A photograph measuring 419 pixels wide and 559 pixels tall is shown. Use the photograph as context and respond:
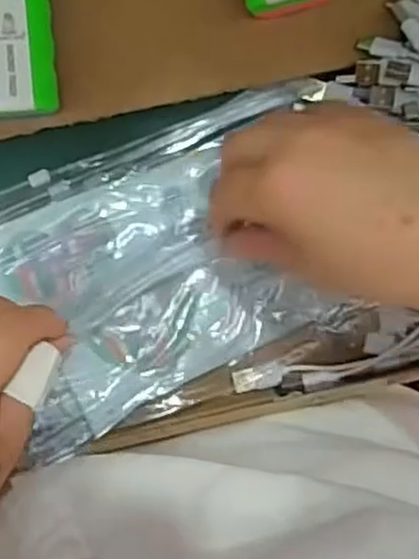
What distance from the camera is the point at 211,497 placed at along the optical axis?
332 mm

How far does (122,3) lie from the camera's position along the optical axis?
0.38 meters

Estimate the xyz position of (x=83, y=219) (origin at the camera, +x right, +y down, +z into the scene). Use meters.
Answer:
(-0.070, -0.033, 0.395)

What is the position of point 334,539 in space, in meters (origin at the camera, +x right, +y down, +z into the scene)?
(0.044, 0.094, 0.277)

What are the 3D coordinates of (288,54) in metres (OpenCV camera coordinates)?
(0.041, -0.121, 0.392)

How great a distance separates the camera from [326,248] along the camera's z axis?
0.31 meters

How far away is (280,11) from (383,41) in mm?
57

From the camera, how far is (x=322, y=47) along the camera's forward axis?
0.39 meters

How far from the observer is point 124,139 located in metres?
0.40

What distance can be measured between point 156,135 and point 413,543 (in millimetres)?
239

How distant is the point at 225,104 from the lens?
0.40 metres

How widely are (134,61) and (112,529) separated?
0.24m

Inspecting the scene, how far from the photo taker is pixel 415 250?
300 millimetres

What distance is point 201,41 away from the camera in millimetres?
389

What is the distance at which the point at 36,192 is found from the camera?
39.4 cm

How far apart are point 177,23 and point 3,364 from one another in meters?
0.20
